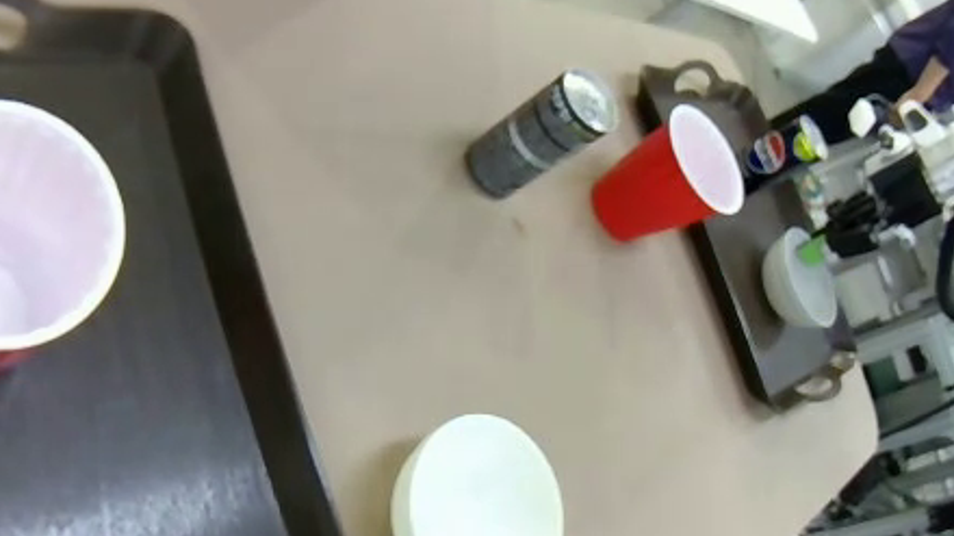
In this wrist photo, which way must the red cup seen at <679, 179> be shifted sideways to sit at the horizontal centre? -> Left.
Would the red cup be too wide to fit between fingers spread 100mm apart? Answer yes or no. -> No.
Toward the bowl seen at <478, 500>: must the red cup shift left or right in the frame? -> Left.
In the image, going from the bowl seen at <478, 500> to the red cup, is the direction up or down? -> Up.
